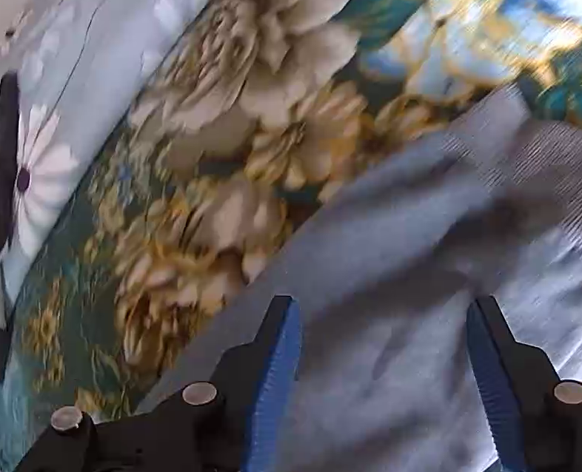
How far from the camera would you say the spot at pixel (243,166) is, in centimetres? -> 34.0 cm
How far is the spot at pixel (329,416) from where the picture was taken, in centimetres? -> 21.8 cm
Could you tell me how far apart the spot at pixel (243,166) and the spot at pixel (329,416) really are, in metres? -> 0.195 m
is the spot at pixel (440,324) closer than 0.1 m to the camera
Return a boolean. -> false
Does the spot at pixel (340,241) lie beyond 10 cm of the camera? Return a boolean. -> true
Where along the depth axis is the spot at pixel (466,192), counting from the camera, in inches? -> 7.7 in
